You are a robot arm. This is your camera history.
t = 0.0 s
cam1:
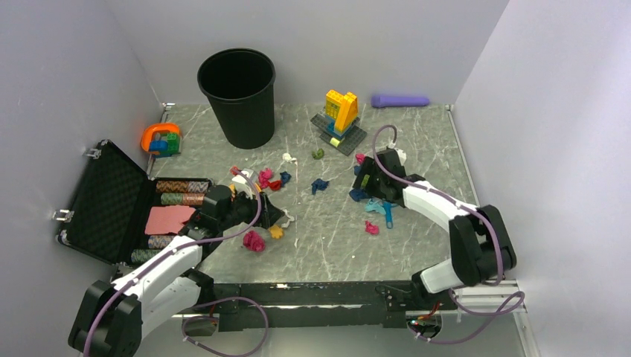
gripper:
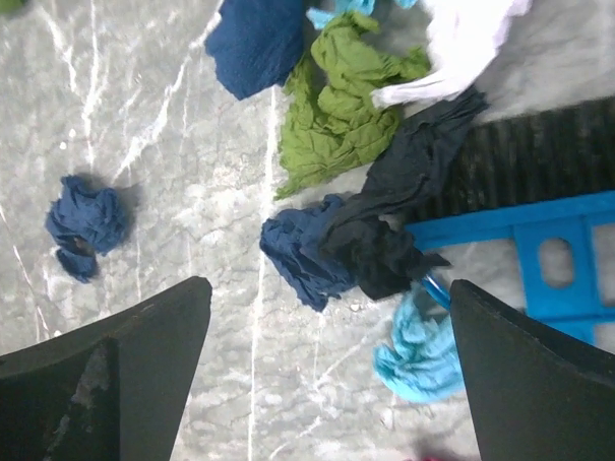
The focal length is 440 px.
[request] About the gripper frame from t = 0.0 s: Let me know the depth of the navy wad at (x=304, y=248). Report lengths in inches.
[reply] 7.0 inches from the camera.
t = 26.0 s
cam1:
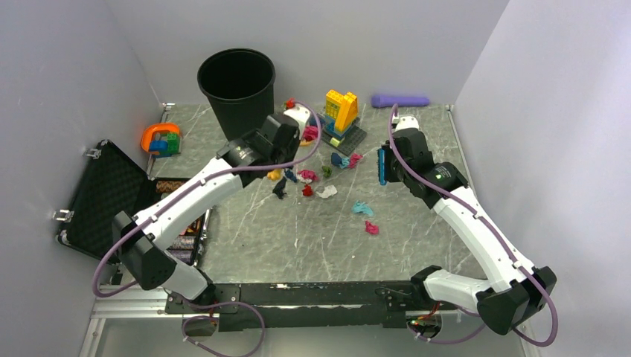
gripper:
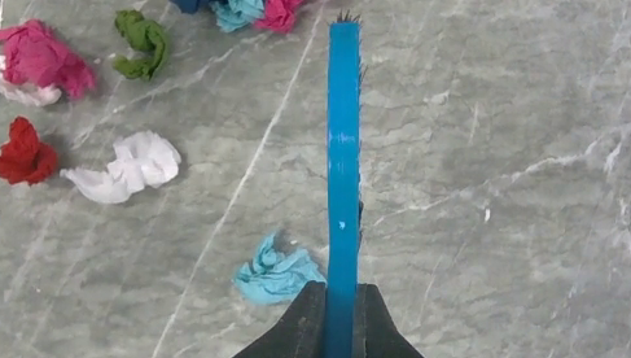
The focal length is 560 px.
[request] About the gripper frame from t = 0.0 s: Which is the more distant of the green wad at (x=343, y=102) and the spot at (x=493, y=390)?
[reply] The green wad at (x=343, y=102).
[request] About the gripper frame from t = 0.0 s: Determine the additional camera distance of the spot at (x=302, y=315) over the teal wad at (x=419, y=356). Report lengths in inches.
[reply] It's 1.7 inches deeper.
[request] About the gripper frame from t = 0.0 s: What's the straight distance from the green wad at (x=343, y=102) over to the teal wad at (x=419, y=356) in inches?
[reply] Just about 4.0 inches.
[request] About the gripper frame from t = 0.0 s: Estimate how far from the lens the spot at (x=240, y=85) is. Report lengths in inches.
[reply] About 6.7 inches from the camera.
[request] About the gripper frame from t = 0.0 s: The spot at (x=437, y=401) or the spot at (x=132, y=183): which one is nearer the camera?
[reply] The spot at (x=437, y=401) is in front.
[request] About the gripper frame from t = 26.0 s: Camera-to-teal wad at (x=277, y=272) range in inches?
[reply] The depth is 13.8 inches.
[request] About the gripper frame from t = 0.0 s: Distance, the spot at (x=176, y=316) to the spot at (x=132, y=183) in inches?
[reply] Estimated: 5.2 inches.
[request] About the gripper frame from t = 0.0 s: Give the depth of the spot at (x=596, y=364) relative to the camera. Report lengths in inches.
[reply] Looks like 2.9 inches.
